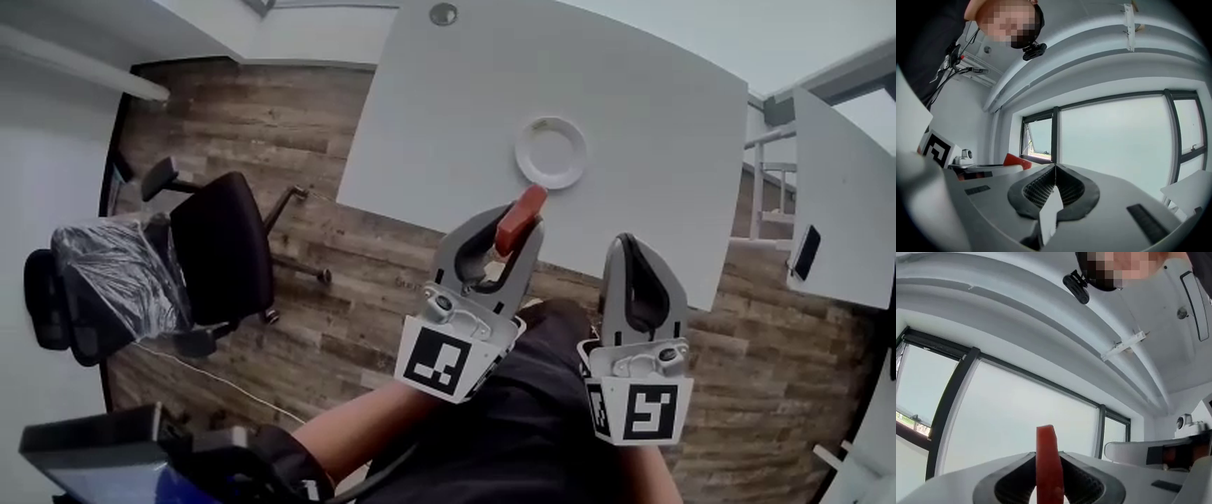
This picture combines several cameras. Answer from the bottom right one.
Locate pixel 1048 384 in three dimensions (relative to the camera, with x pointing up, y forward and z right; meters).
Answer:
(-0.072, 1.152, -0.061)

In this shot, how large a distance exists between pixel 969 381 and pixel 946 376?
0.24 m

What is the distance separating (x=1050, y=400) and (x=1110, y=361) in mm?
726

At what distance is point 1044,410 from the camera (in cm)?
107.6

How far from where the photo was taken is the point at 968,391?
0.78m

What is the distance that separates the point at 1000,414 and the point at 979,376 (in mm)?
392

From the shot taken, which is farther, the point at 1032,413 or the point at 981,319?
the point at 1032,413

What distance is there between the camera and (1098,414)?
1.42 metres

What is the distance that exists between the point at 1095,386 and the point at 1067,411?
41.8 centimetres

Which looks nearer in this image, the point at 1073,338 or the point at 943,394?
the point at 943,394

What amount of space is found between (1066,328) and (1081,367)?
38.2cm

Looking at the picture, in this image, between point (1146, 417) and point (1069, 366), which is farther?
point (1146, 417)

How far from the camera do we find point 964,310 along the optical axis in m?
0.67

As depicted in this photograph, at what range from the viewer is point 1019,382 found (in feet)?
3.46

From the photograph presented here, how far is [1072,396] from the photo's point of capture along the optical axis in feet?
4.14

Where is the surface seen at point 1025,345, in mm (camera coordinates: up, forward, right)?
(251, 826, -213)

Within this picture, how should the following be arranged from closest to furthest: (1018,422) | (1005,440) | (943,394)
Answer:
(943,394) < (1005,440) < (1018,422)

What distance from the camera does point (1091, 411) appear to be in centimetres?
140.8

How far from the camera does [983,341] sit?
0.78m

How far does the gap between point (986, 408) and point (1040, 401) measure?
0.52 metres

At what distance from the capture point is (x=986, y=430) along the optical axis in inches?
29.15

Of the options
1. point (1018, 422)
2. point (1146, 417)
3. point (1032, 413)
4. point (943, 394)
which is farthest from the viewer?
point (1146, 417)

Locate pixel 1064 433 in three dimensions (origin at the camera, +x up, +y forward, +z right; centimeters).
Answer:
(-59.8, 108.6, 11.7)
